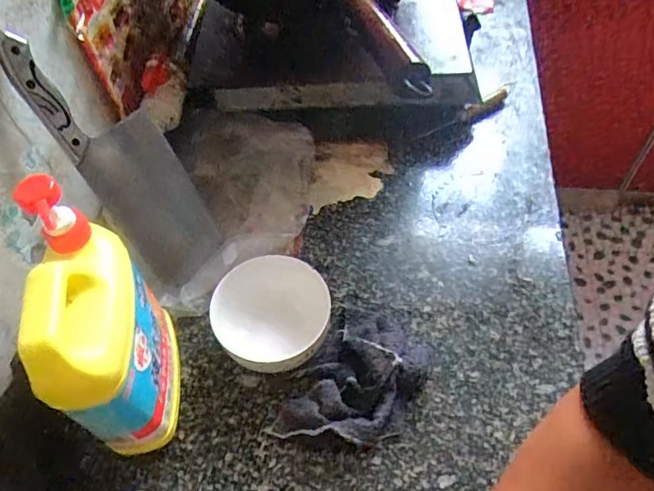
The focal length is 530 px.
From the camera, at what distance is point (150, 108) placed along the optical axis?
0.669m

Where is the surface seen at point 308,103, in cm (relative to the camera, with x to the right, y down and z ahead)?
(-2.6, -19.5, 73.4)

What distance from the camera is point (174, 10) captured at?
0.750m

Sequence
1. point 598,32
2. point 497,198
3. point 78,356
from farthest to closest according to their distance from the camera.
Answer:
point 598,32 → point 497,198 → point 78,356

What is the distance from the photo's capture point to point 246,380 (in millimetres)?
547

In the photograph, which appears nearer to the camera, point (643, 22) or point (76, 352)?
point (76, 352)

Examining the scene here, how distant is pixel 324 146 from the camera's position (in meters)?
0.746

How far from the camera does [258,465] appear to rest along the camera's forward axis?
49.7 centimetres

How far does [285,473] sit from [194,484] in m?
0.084

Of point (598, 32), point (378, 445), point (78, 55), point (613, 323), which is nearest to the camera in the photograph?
point (378, 445)

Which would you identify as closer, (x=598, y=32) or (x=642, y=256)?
(x=598, y=32)

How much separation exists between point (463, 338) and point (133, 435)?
333mm

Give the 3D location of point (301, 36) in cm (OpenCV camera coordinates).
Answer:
(-3.2, -26.5, 67.7)

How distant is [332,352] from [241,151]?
1.038 feet

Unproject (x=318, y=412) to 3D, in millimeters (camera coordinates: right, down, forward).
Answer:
(-8, 156, 499)

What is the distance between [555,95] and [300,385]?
116.6cm

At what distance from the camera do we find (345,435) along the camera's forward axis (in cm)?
48.5

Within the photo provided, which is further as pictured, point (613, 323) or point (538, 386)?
point (613, 323)

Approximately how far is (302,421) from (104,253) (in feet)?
0.774

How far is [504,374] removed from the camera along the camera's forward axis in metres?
0.536

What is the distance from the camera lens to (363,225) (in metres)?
0.655

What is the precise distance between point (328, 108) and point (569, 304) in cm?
39.6

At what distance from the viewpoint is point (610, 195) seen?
5.247ft
